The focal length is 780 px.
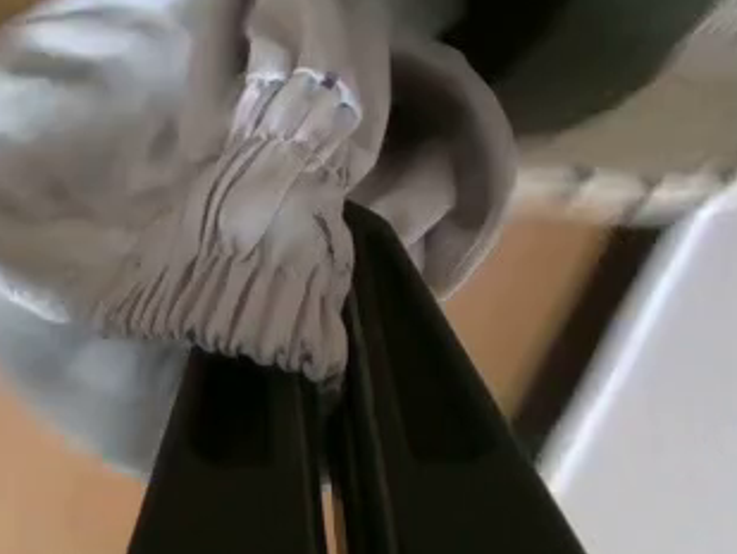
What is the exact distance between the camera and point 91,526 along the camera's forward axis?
28.19 inches

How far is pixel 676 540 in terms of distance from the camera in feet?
2.687

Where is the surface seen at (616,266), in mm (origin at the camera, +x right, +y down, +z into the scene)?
(283, -13, 946)

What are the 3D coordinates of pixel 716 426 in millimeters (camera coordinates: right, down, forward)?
(342, 148, 827)

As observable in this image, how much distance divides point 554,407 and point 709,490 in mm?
198

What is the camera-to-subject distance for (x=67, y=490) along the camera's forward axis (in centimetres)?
69.8

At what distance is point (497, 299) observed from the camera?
0.906 m

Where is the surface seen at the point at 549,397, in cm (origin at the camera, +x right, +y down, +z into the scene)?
(21.3, 14.5, 97.1)

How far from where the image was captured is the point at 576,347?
3.160 feet

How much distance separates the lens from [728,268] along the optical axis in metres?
0.878

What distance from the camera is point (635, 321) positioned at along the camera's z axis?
3.055ft

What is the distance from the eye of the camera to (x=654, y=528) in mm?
840

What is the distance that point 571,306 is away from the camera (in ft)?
3.115

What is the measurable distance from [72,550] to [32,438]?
0.411ft
